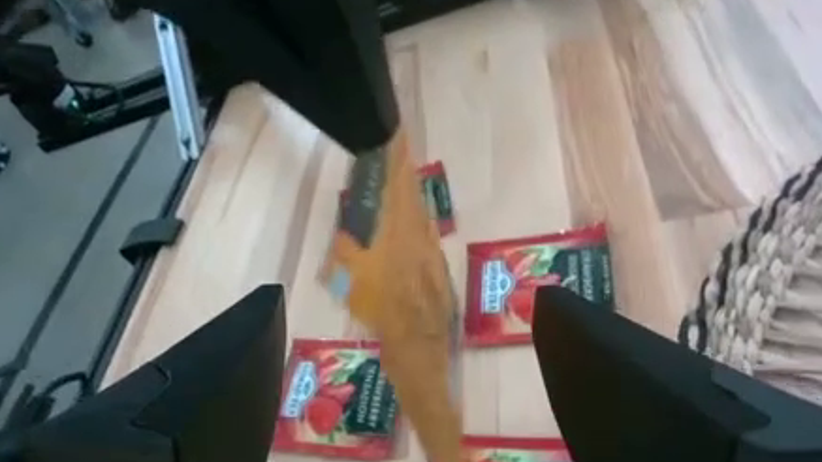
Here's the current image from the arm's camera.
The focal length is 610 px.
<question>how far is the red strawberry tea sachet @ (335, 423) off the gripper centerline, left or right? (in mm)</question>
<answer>19 millimetres left.</answer>
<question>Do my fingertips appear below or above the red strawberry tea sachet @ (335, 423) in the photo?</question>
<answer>Above.</answer>
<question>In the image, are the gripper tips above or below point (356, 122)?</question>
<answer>Below.</answer>
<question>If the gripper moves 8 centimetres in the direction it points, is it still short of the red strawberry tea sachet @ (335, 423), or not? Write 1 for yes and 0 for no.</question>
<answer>1</answer>
